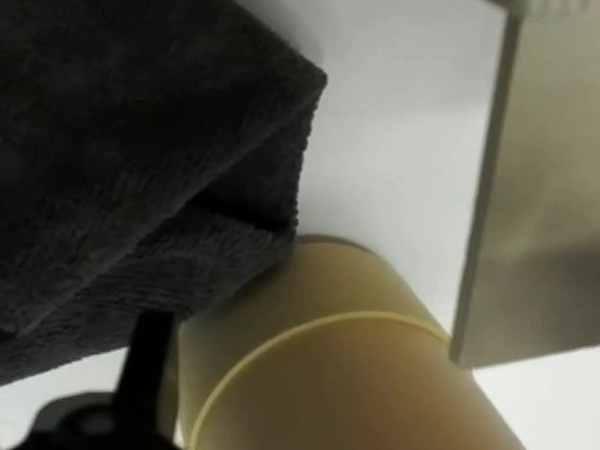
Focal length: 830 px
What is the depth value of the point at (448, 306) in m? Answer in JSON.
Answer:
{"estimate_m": 0.322}
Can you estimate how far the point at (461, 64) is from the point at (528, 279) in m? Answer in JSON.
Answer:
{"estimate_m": 0.146}
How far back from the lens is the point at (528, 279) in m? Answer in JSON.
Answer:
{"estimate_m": 0.139}
